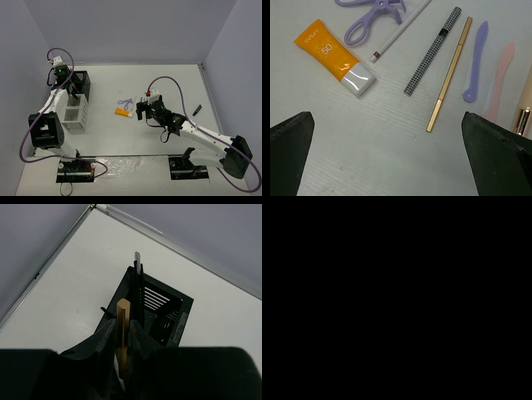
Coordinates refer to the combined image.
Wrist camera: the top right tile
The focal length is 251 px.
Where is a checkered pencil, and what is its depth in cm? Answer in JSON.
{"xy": [433, 51], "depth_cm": 30.5}
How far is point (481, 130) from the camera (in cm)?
11.7
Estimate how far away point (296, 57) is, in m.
0.332
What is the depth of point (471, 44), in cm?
30.8
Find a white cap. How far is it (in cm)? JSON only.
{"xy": [357, 79], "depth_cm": 29.8}
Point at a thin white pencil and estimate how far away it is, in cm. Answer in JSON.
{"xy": [405, 26], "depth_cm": 31.9}
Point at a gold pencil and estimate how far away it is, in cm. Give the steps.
Position in the image: (449, 74)
Opposite edges: (428, 132), (470, 17)
Size in pixels = sqrt((470 - 428)^2 + (132 - 17)^2) = 122 px
Real size ≈ 15.2 cm
Depth = focal length * real size / size in pixels = 251 * 15.2 / 122 = 31.3 cm
